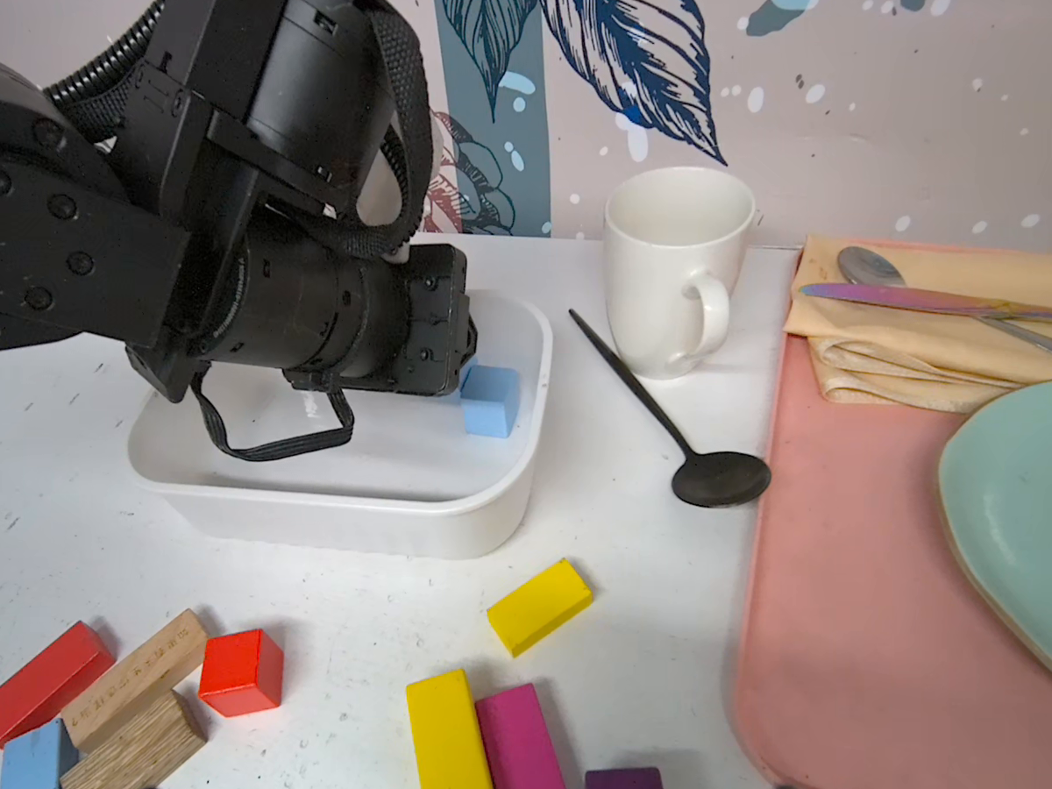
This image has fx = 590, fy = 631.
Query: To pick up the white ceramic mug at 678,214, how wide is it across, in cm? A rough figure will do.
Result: 7 cm, roughly.
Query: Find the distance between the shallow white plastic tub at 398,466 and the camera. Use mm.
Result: 384 mm or so.
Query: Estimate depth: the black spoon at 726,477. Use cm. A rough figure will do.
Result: Estimated at 32 cm.
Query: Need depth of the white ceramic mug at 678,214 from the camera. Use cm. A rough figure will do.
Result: The depth is 37 cm.
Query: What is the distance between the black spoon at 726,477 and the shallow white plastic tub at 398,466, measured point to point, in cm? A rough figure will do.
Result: approx 20 cm
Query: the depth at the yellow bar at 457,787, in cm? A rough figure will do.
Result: The depth is 24 cm.
